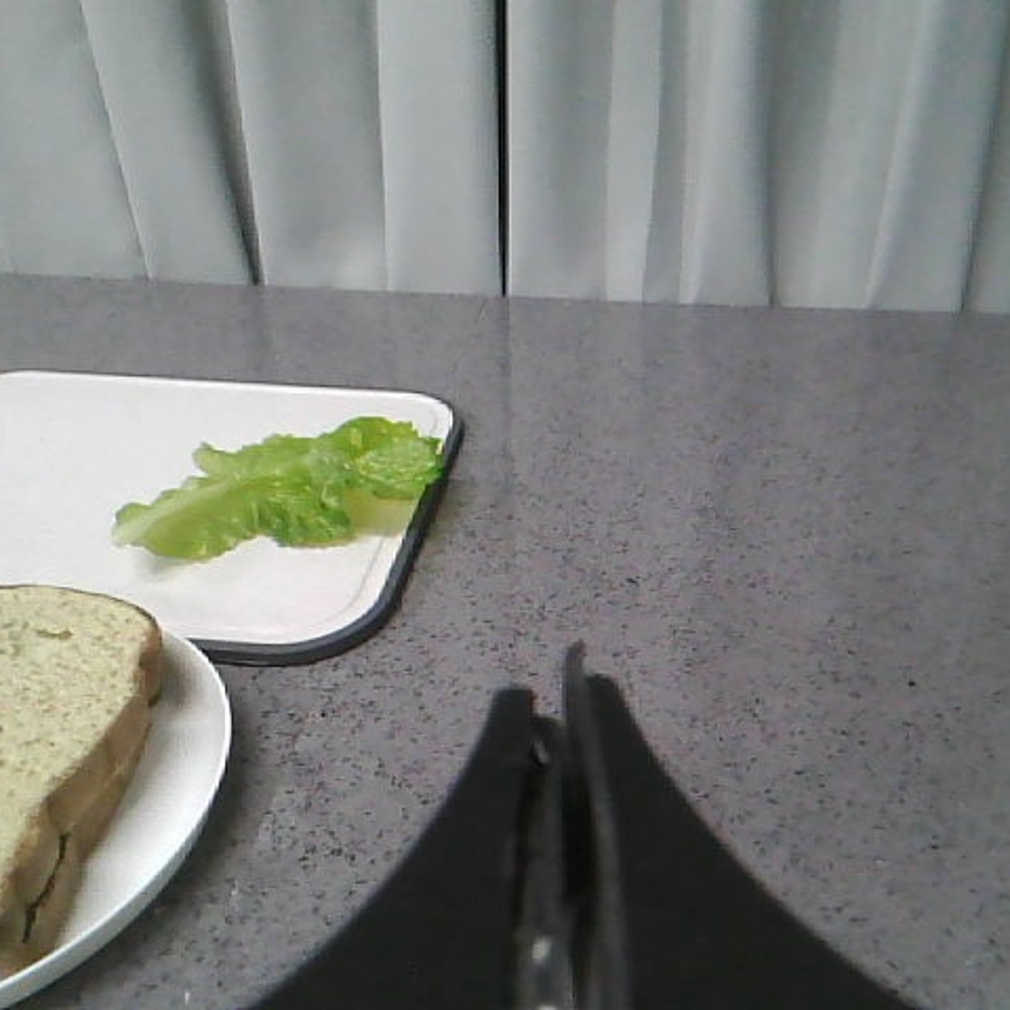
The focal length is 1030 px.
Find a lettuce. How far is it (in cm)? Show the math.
Position in the image: (295, 489)
Opposite edges: (117, 520), (441, 464)
Span in the image = √((441 − 117)² + (520 − 464)²) = 329 px
Physical span ≈ 15.1 cm
Distance from the camera = focal length × physical span / span in the image = 1030 × 15.1 / 329 = 47.3 cm
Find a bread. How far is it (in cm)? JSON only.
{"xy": [13, 693], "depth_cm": 35.8}
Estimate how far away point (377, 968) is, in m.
0.065
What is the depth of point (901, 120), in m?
0.699
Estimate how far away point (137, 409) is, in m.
0.612
